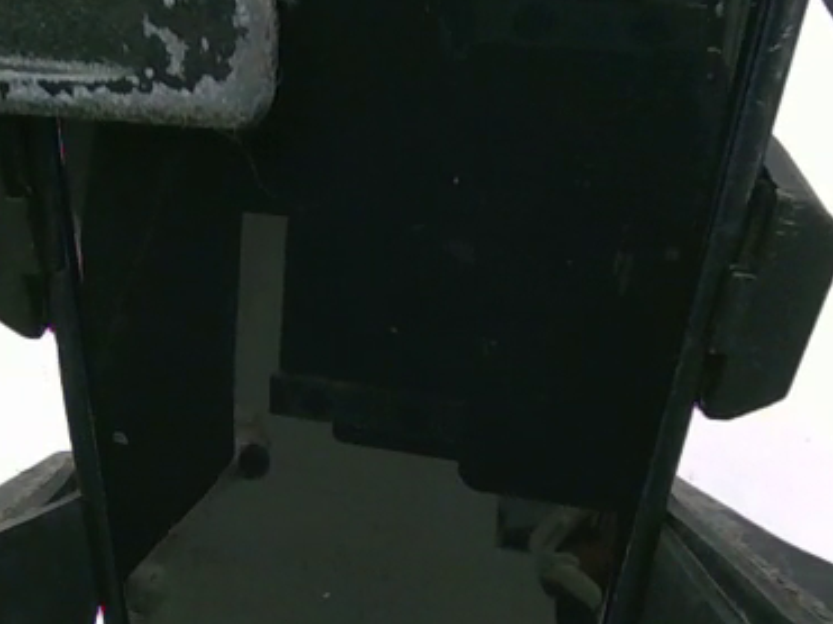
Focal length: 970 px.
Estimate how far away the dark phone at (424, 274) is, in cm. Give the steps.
Real size ~ 6.7 cm
Opposite edges: (68, 179), (701, 349)
Size in pixels = sqrt((701 - 68)**2 + (349 - 179)**2) = 655 px
Distance from the camera = focal length * real size / size in pixels = 970 * 6.7 / 655 = 9.9 cm
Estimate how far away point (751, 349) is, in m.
0.099
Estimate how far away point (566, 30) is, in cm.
8.6
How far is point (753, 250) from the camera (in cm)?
9.5
